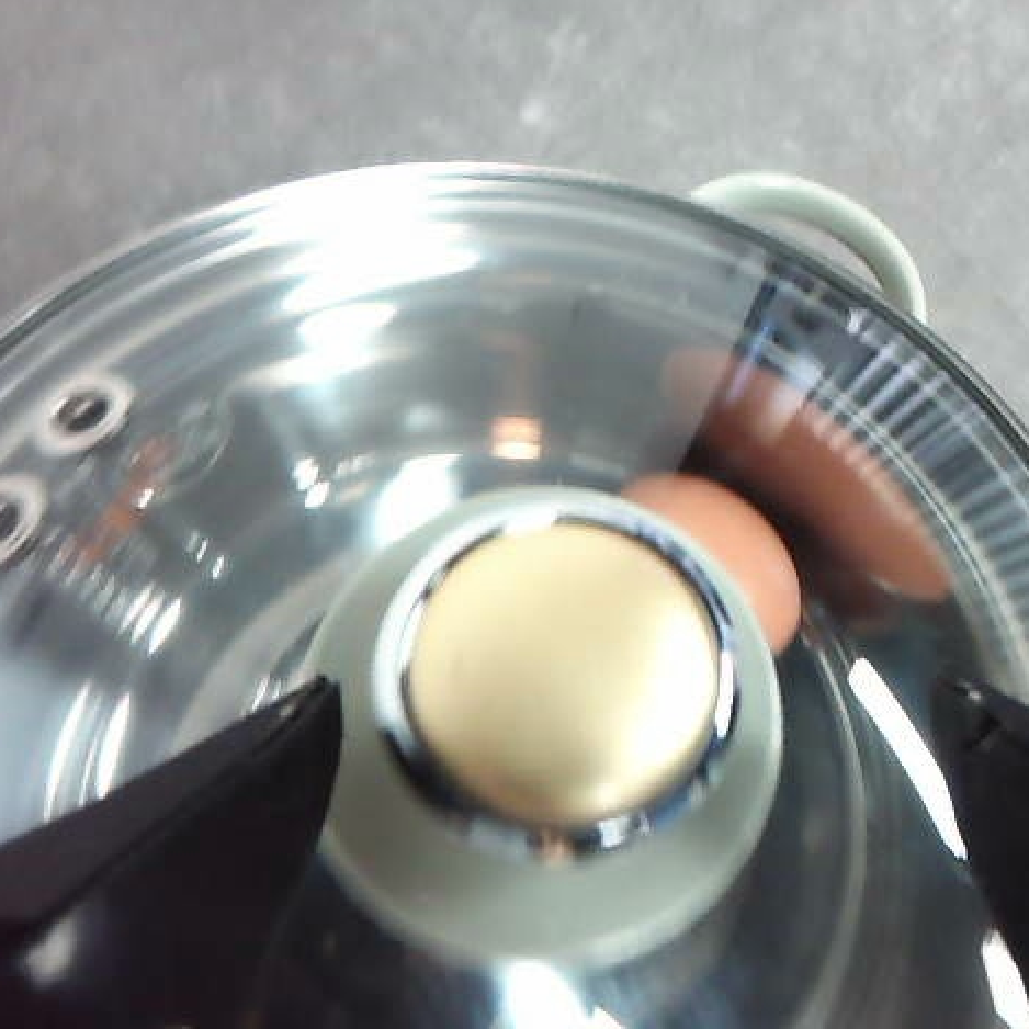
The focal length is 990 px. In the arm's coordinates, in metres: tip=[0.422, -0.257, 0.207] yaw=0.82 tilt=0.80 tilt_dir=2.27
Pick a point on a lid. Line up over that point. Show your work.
Lid: pixel (632, 523)
Going straight down, the gripper lands at: (636, 705)
Gap right in the image ≈ -0.002 m
Gap up in the image ≈ 0.023 m
Image right, in the arm's axes = (cos(yaw), sin(yaw)) = (cos(0.82), sin(0.82)) = (0.682, 0.731)
Image up, in the arm's axes = (-sin(yaw), cos(yaw)) = (-0.731, 0.682)
Move = gap right × image right + gap up × image up = -0.002 × (0.682, 0.731) + 0.023 × (-0.731, 0.682) = (-0.018, 0.014) m
New position = tip + move = (0.422, -0.257) + (-0.018, 0.014) = (0.404, -0.243) m
Distance to move = √((-0.018)² + 0.014²) = 0.023 m
Lined up already (within 0.02 m)? 0.023 ≥ 0.02, so no
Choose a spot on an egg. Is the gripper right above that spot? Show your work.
Egg: pixel (716, 514)
Going straight down, the gripper lands at: (636, 705)
Gap right in the image ≈ 0.032 m
Gap up in the image ≈ 0.071 m
Image right, in the arm's axes = (cos(yaw), sin(yaw)) = (cos(0.82), sin(0.82)) = (0.682, 0.731)
Image up, in the arm's axes = (-sin(yaw), cos(yaw)) = (-0.731, 0.682)
Move = gap right × image right + gap up × image up = 0.032 × (0.682, 0.731) + 0.071 × (-0.731, 0.682) = (-0.030, 0.072) m
New position = tip + move = (0.422, -0.257) + (-0.030, 0.072) = (0.392, -0.185) m
Distance to move = √((-0.030)² + 0.072²) = 0.078 m
Lined up (within 0.02 m)? 0.078 ≥ 0.02, so no
